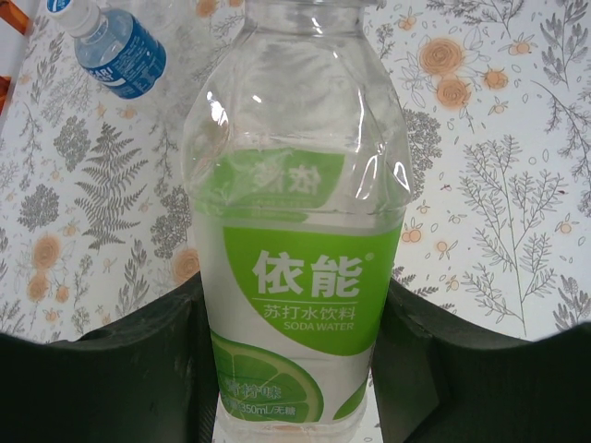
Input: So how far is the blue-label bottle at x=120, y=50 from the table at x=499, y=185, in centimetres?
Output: 34.3 centimetres
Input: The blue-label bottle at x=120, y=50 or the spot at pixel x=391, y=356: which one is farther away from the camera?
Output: the blue-label bottle at x=120, y=50
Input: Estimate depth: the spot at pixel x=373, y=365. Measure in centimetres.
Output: 11.8 centimetres
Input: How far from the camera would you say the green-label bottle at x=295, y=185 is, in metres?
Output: 0.084 metres
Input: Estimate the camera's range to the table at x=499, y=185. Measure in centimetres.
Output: 31.2 centimetres
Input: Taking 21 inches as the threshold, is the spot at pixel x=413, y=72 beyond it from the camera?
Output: nope
